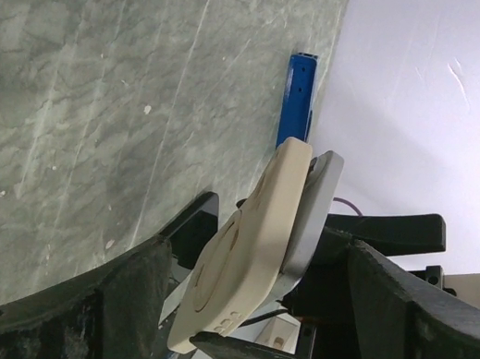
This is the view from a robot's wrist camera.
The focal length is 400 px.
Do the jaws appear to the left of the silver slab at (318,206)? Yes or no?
Yes
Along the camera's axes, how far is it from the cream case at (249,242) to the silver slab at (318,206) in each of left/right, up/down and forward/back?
2.6 cm right, 1.4 cm up and 0.2 cm forward
